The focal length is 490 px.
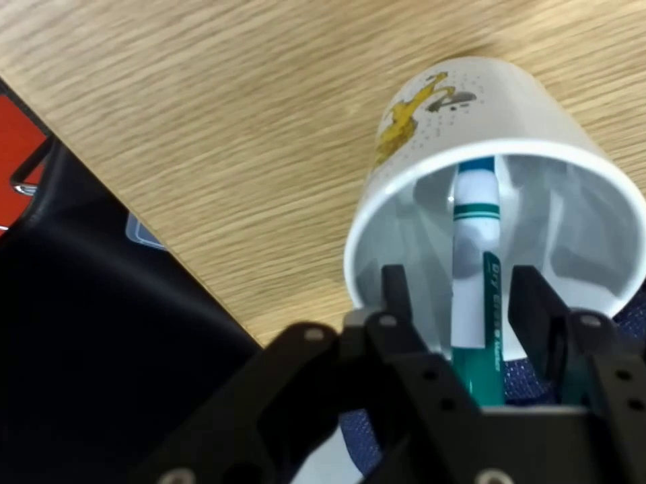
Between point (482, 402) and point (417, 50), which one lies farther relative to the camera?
point (417, 50)

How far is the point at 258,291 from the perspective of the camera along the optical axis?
0.982 ft

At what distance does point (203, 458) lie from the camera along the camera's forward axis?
3.29 inches

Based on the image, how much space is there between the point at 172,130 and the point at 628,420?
0.211 metres

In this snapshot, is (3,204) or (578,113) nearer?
(578,113)

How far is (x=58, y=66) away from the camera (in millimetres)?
219

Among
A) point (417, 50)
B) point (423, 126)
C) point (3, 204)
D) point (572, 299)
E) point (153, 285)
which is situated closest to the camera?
point (423, 126)

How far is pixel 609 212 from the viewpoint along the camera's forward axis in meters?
0.154

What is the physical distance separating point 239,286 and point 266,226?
0.050 m

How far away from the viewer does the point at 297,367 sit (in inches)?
4.18

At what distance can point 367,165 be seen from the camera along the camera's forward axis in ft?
0.767

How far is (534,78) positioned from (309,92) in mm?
93

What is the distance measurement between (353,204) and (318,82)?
0.066 m

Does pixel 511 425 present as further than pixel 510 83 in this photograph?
No

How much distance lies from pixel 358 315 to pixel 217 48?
132 mm

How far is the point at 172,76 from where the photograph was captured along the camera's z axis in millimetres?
216

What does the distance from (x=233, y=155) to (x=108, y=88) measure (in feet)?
0.191

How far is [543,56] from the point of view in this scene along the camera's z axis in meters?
0.192

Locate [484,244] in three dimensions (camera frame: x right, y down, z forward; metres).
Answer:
(0.059, 0.001, 0.175)

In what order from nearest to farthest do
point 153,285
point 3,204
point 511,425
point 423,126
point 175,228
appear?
point 511,425 < point 423,126 < point 175,228 < point 153,285 < point 3,204

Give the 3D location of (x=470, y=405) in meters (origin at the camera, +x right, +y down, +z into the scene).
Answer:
(0.026, 0.029, 0.087)

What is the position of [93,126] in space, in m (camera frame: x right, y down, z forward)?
(-0.104, -0.053, 0.236)

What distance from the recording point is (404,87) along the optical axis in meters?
0.196
